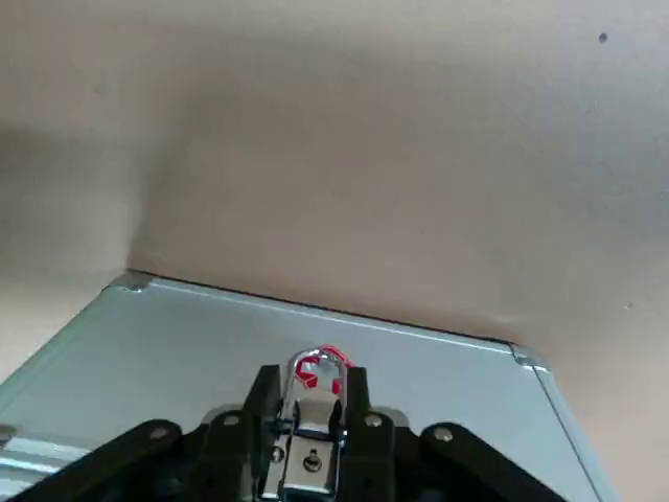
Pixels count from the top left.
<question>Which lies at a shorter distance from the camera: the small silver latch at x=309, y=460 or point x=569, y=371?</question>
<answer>the small silver latch at x=309, y=460</answer>
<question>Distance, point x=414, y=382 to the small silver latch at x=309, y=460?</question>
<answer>~70 millimeters</answer>
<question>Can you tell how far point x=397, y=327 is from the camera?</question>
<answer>~229 millimeters</answer>
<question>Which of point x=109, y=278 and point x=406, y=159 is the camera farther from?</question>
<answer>point x=109, y=278</answer>
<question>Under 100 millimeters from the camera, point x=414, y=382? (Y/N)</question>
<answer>N</answer>
